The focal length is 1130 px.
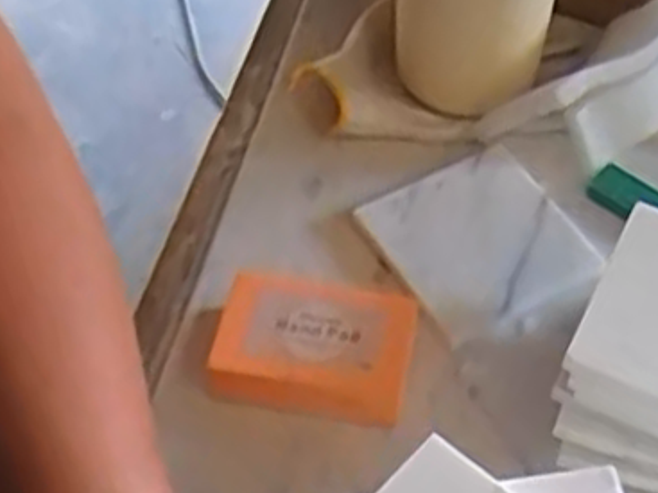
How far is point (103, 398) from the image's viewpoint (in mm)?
401

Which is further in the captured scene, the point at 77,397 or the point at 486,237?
the point at 486,237

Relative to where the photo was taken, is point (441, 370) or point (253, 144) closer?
point (441, 370)

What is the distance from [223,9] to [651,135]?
4.212ft

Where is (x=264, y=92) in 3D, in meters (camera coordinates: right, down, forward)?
(-0.039, -0.094, 0.698)

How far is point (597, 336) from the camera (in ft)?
1.590

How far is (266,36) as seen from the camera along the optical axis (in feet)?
2.398

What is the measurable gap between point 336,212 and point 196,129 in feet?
3.688

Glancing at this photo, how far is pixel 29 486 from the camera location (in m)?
0.388

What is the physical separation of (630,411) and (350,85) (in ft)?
0.888

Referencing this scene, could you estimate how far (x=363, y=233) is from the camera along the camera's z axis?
0.620 meters

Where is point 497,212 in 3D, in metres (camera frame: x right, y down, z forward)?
(0.093, -0.019, 0.620)

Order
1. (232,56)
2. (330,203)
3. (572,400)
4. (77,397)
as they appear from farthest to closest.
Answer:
(232,56) → (330,203) → (572,400) → (77,397)

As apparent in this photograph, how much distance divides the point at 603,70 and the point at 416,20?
12.7 centimetres

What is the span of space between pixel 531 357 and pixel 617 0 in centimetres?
25.2

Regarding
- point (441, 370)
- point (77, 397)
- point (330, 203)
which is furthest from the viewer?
point (330, 203)

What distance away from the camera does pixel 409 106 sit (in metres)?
0.666

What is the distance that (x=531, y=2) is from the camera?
63.6 centimetres

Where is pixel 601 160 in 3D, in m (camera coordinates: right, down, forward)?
(0.158, -0.050, 0.645)

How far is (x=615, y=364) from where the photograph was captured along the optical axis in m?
0.474

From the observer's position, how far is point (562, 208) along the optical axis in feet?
2.069

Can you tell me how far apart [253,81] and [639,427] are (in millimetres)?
338

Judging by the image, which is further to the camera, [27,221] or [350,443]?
[350,443]
